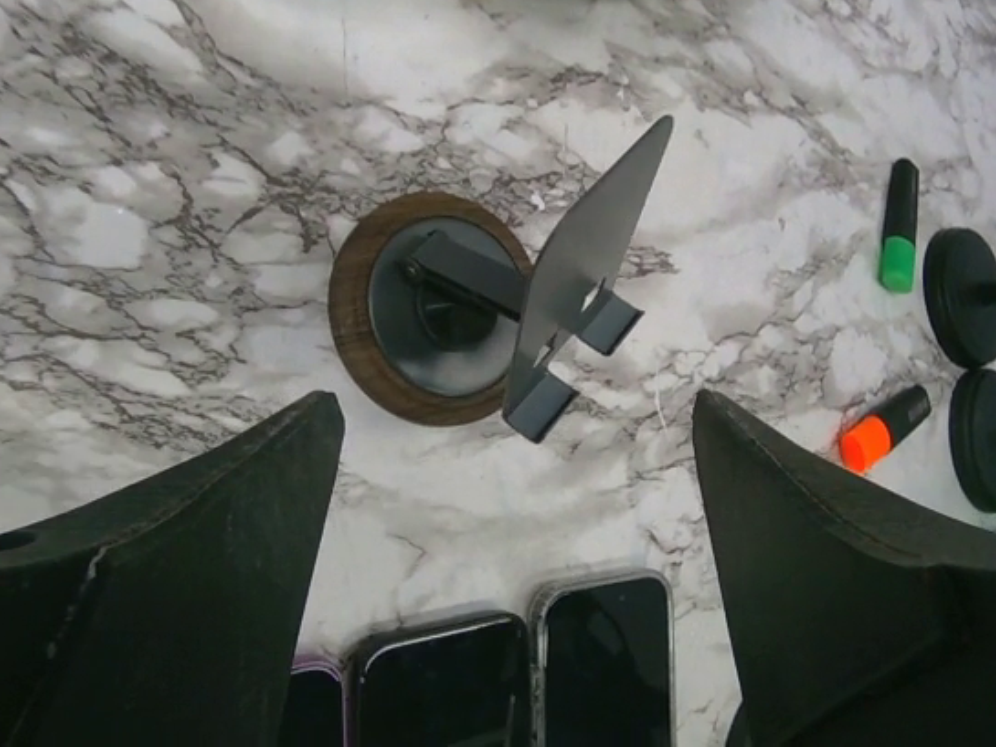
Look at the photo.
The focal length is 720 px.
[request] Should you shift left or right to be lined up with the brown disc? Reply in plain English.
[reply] From the hand's current position, the brown disc is to the left.
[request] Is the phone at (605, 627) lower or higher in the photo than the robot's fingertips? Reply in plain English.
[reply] The phone at (605, 627) is lower in the photo.
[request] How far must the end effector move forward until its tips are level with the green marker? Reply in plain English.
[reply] The along-axis distance from the fingertips to the green marker works out to 279 mm.
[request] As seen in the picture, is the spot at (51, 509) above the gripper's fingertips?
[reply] No.
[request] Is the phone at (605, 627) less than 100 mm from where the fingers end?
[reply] No.
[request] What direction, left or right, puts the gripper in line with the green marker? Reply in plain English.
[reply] Horizontally, the green marker is offset from the gripper to the right.
